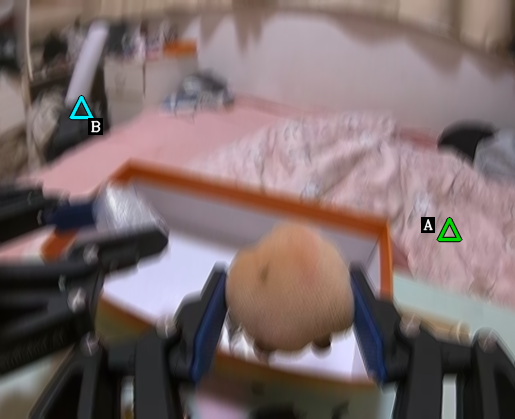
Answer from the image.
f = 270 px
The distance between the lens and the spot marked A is 48 cm.
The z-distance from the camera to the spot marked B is 131 cm.
